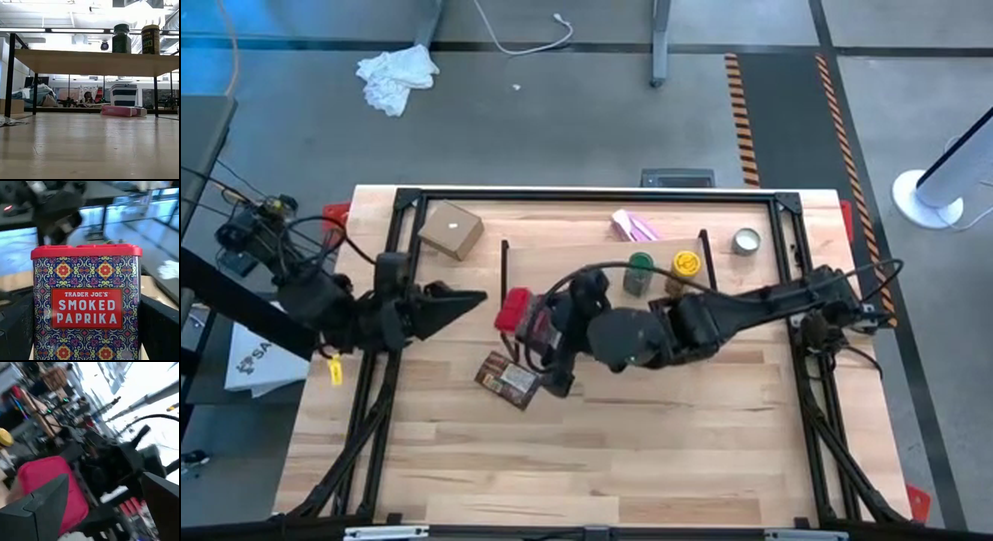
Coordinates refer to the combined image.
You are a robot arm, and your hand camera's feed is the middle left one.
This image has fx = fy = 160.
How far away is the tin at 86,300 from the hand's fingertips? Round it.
3 centimetres
